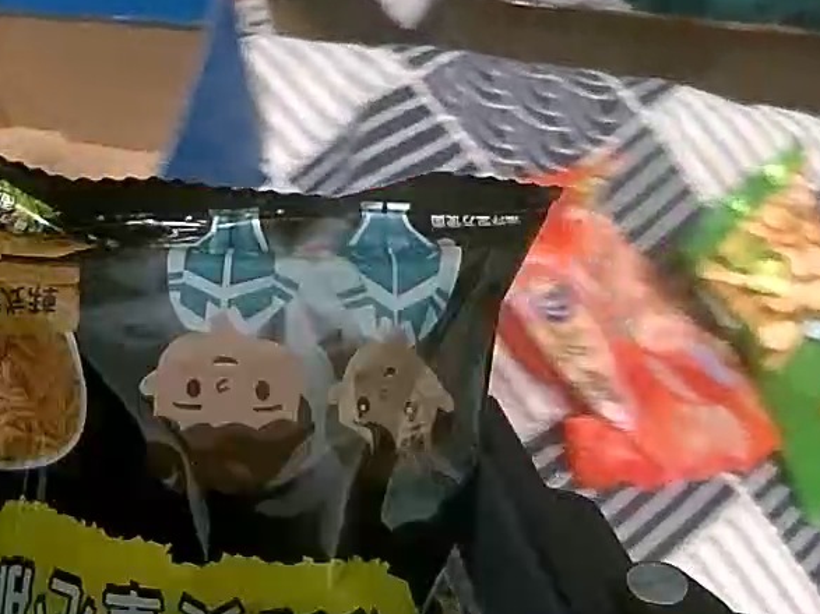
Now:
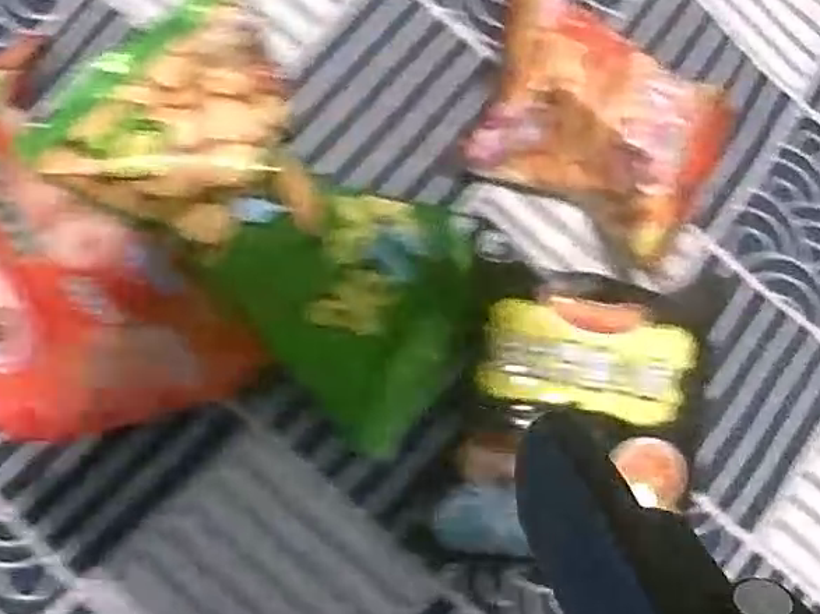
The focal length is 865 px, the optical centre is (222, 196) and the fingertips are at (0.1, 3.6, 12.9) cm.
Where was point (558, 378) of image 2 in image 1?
out of view
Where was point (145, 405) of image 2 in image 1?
[713, 466]
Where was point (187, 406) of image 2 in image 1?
[719, 472]
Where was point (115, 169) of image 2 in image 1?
[753, 285]
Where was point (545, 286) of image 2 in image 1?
out of view
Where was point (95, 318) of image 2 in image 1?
[677, 394]
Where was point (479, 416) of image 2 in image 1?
out of view
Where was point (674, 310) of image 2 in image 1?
out of view
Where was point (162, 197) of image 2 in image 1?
[775, 311]
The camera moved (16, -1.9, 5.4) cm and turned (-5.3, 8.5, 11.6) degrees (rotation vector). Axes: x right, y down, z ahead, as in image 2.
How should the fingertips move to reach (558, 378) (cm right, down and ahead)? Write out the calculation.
Match in image 1: out of view, so can't triangulate
Estimated depth ≈ 21.9 cm
Right of the camera ≈ 9.1 cm
Down from the camera ≈ 5.0 cm
From the fingertips = (right, down, depth) − fingertips = (9.1, 5.0, 21.9) − (0.1, 3.6, 12.9) = (9.0, 1.4, 9.0) cm
Between the fingers? no
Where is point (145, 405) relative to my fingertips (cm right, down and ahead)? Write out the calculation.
Match in image 1: (713, 466)
Lens distortion: too large to triangulate
Estimated depth ≈ 22.2 cm
Right of the camera = (x − centre x) × depth ÷ focal length = (145 − 222) × 22.2 ÷ 865 = -2.0 cm
Down from the camera = (y − centre y) × depth ÷ focal length = (405 − 196) × 22.2 ÷ 865 = 5.4 cm
From the fingertips = (right, down, depth) − fingertips = (-2.0, 5.4, 22.2) − (0.1, 3.6, 12.9) = (-2.1, 1.8, 9.3) cm
Between the fingers? no
